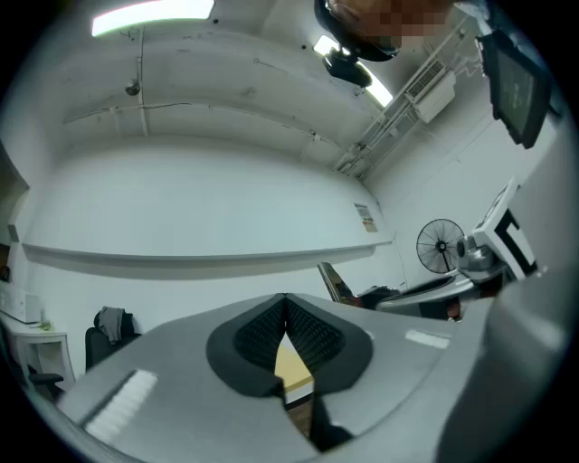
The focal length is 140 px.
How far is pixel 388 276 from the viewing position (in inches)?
78.23

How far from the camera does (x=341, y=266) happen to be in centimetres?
163.9

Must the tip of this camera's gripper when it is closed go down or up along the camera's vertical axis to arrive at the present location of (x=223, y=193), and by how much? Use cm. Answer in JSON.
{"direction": "up", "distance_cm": 41.9}

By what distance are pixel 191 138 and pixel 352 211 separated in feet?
8.546

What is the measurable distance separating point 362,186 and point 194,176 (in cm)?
321.7

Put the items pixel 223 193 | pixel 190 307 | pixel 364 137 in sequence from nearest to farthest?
pixel 190 307 < pixel 223 193 < pixel 364 137

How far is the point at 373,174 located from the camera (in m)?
2.806

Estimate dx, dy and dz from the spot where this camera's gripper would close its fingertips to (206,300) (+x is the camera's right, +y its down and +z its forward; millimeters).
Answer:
(-641, 491, 788)

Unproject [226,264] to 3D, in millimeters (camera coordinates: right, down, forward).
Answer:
(-532, 292, 1097)

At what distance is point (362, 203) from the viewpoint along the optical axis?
243.7 centimetres

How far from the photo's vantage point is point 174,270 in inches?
34.70

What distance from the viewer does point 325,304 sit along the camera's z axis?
0.290 feet

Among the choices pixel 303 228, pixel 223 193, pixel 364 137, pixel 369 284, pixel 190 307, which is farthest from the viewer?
pixel 364 137

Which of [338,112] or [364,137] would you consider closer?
[338,112]

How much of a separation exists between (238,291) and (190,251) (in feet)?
1.617

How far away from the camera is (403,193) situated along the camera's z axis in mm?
2236

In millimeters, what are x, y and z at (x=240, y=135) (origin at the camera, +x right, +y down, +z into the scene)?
(-690, -1372, 1660)

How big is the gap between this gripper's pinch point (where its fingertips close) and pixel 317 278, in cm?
142.3

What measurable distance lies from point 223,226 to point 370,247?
2.230 meters

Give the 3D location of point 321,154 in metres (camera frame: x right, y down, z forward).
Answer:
(0.612, -1.416, 2.288)

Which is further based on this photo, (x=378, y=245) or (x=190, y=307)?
(x=378, y=245)

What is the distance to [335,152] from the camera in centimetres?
231.2

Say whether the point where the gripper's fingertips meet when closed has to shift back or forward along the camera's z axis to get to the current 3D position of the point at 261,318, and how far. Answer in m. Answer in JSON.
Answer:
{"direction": "back", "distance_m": 0.033}

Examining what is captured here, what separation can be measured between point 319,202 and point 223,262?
4.541 feet

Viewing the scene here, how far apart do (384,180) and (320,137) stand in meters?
1.780

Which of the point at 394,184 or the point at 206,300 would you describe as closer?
the point at 206,300

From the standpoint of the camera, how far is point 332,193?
2.073 meters
